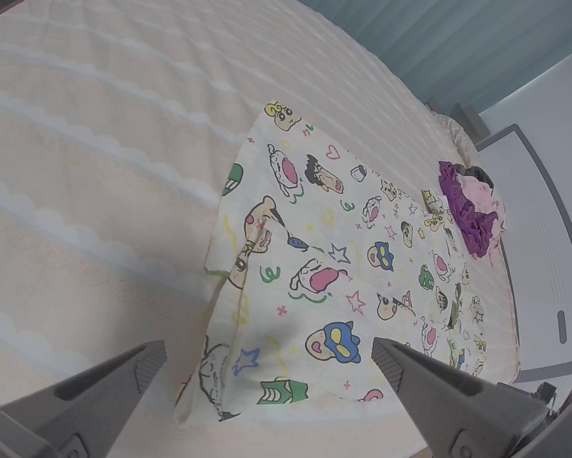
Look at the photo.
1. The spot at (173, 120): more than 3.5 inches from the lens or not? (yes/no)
yes
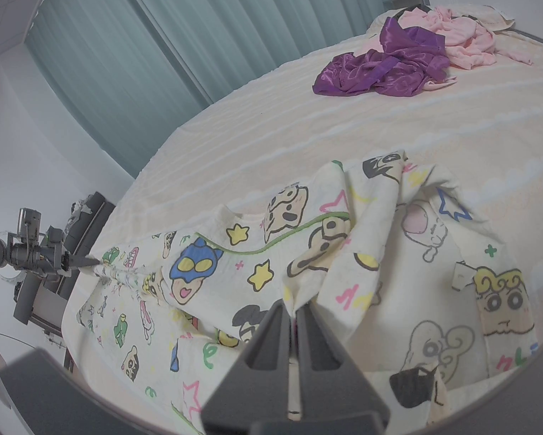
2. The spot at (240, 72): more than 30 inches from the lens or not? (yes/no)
yes
